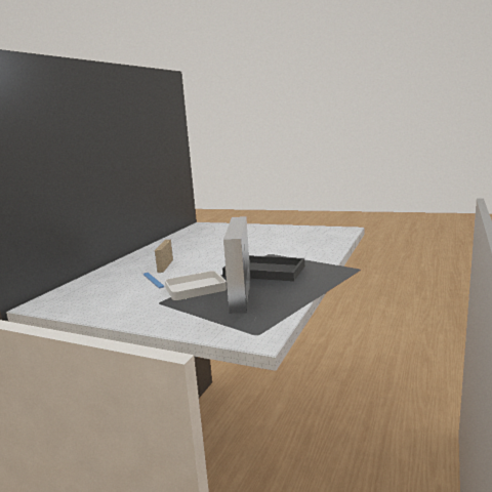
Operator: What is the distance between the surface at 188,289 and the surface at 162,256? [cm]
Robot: 23 centimeters.
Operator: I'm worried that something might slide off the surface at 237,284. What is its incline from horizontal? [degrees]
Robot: 90 deg.
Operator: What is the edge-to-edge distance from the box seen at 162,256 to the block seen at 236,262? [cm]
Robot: 23 centimeters.
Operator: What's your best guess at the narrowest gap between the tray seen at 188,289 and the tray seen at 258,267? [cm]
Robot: 2 centimeters.
